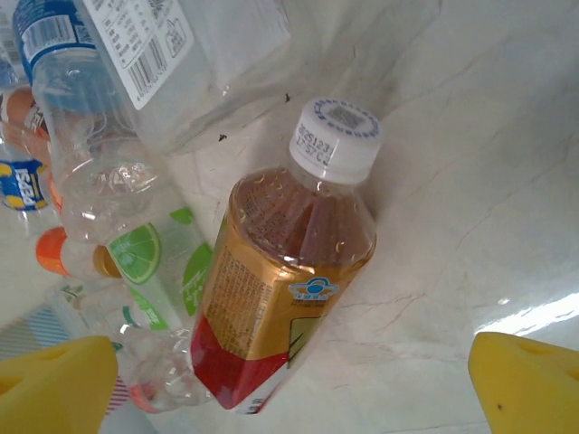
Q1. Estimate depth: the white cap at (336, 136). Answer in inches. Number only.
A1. 4.3

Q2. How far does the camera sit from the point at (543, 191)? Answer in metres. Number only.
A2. 0.119

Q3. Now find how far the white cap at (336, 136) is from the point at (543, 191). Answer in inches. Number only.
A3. 2.9

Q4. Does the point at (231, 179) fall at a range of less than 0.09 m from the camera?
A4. No.

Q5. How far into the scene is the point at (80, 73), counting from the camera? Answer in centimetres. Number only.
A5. 19.6

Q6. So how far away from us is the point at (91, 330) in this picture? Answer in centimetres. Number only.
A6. 50.3

